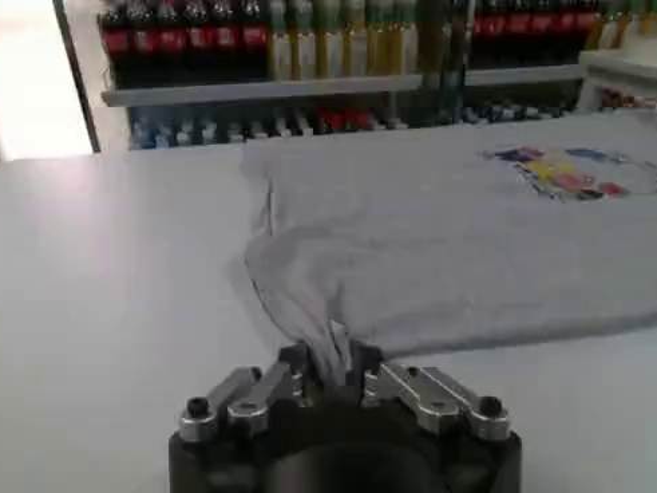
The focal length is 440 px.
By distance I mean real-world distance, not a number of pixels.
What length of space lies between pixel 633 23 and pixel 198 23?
1.08 m

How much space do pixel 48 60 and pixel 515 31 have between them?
1.66 meters

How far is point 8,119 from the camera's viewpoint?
1744 mm

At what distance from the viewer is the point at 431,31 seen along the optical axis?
1.23 m

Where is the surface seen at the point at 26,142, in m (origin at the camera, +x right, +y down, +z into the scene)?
(-1.293, -0.443, 1.807)

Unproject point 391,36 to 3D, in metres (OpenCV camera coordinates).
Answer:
(0.170, -0.572, 1.222)

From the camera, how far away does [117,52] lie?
1084mm

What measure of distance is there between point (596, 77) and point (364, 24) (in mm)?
630

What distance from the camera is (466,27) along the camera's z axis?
3.734 feet

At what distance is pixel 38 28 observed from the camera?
159.5cm

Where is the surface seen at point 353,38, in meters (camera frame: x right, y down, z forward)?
(0.066, -0.561, 1.201)

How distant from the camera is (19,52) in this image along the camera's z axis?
1.62m

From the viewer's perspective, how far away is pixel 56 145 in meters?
1.84

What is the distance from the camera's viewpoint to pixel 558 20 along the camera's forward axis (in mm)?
1242

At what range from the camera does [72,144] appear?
6.075ft

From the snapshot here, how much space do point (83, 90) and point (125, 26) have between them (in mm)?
191
